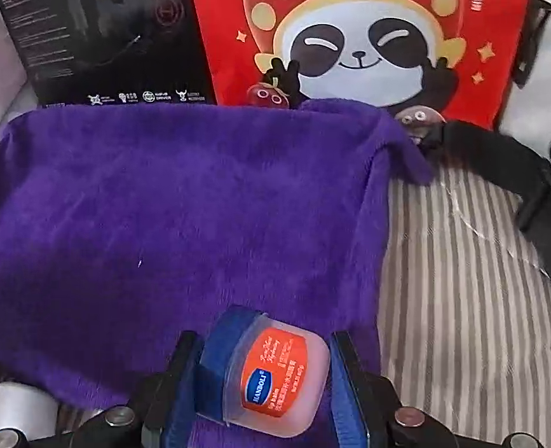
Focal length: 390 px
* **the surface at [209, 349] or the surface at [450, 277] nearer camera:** The surface at [209, 349]
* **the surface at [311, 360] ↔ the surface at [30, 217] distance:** 10.5in
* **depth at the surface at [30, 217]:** 10.6in
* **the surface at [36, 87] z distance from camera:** 13.4in
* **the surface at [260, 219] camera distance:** 9.6in
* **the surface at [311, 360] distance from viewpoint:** 4.1in
